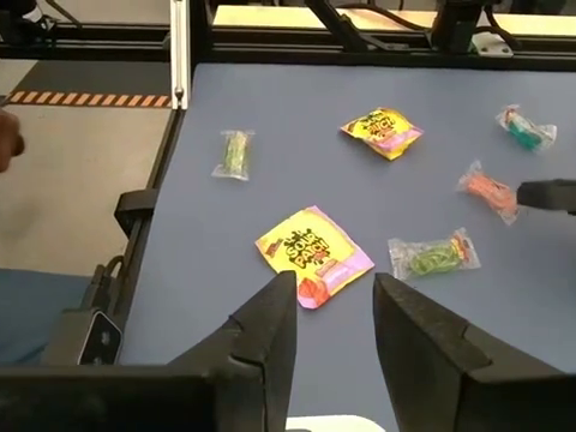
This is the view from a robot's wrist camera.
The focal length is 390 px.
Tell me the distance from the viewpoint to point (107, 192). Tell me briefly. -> Roughly 1.524 meters from the viewpoint.
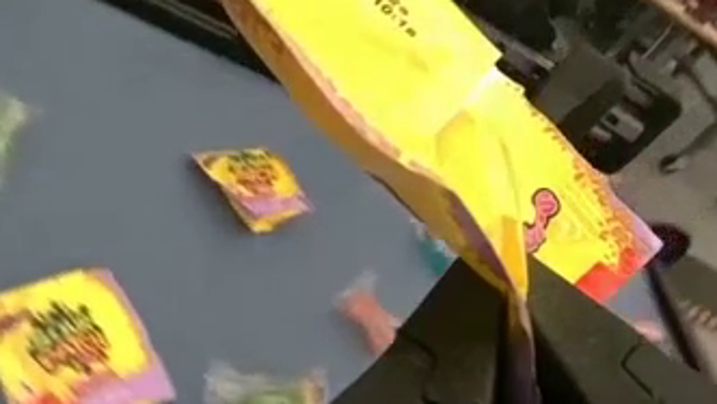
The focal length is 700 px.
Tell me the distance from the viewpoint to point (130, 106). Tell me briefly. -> Roughly 0.517 meters from the viewpoint.
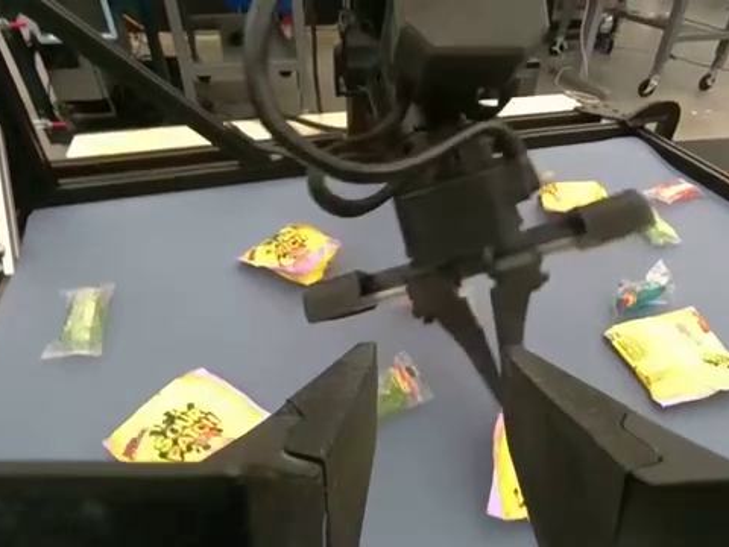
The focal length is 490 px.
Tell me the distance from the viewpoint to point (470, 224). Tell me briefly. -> Roughly 0.213 meters from the viewpoint.
